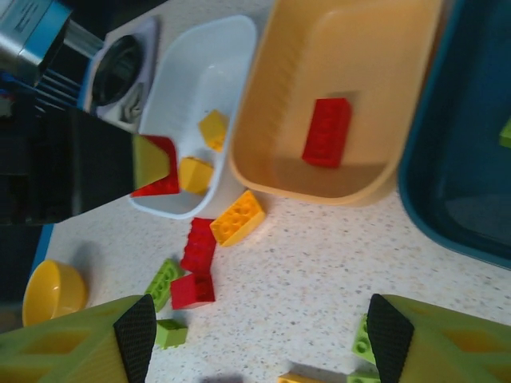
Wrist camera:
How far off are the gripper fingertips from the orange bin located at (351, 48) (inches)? 12.7
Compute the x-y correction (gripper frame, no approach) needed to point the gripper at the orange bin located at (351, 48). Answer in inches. 3.9 to the right and 2.6 up
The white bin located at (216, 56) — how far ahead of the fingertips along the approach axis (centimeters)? 41.2
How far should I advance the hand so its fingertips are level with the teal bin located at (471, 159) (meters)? 0.165
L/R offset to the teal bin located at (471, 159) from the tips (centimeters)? 16.8 to the right
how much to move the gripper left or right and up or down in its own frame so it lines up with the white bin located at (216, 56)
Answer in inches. 2.3 to the left and 2.1 up
